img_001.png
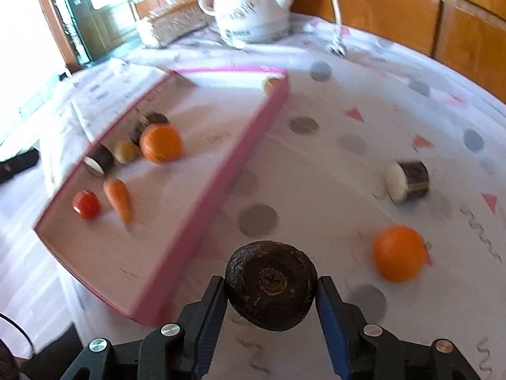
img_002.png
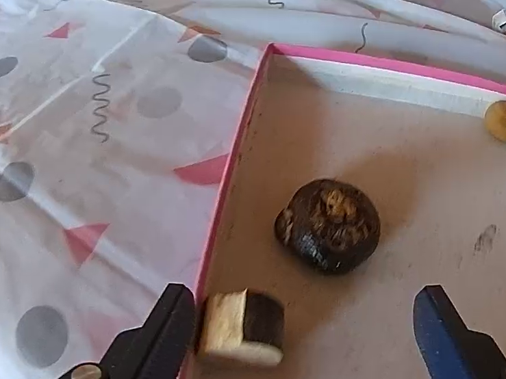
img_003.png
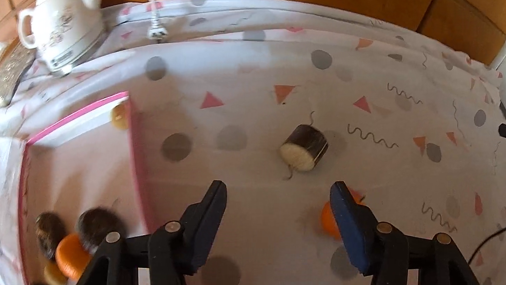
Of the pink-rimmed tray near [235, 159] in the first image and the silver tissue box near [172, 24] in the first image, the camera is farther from the silver tissue box.
